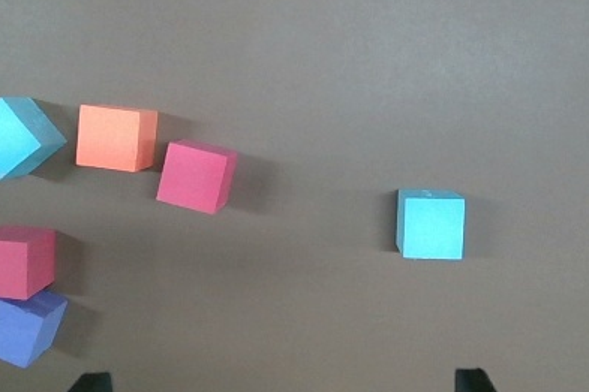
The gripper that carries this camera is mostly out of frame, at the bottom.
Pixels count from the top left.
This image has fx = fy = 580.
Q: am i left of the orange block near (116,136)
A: No
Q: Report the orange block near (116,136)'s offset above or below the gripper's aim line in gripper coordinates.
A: Up: 41 millimeters
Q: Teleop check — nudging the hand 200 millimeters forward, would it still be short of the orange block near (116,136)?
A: Yes
